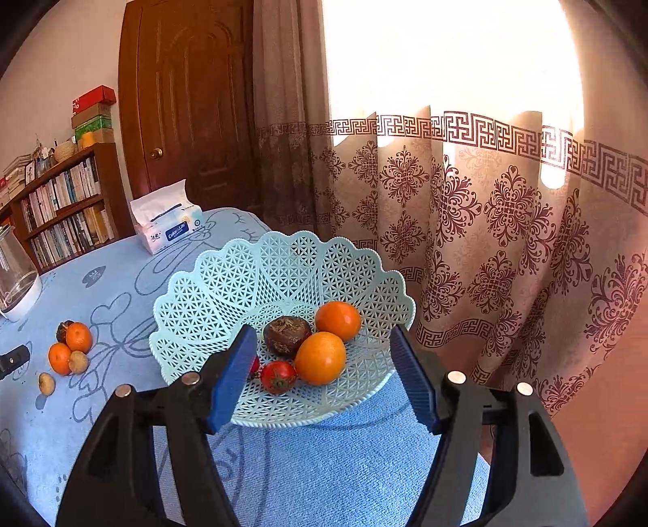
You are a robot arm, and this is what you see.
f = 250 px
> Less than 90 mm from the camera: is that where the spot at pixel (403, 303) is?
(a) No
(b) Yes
a
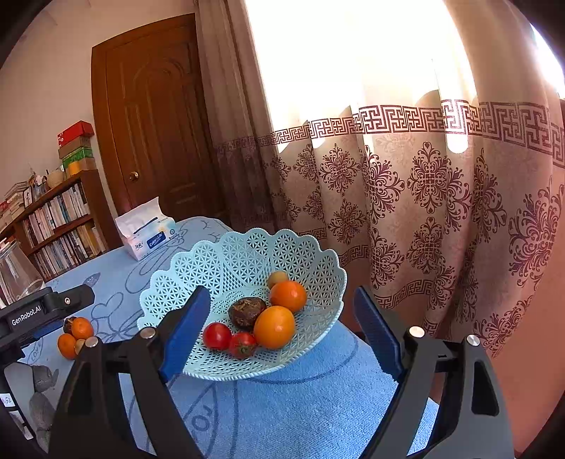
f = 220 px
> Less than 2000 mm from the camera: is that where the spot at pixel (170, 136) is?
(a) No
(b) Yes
b
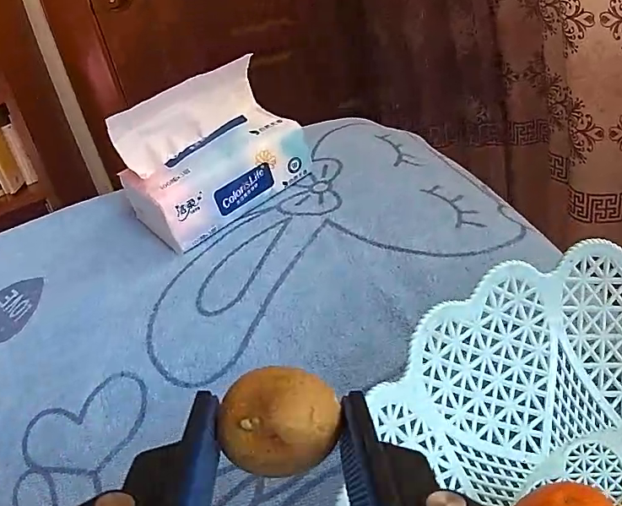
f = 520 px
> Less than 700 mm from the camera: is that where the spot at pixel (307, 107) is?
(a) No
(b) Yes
a
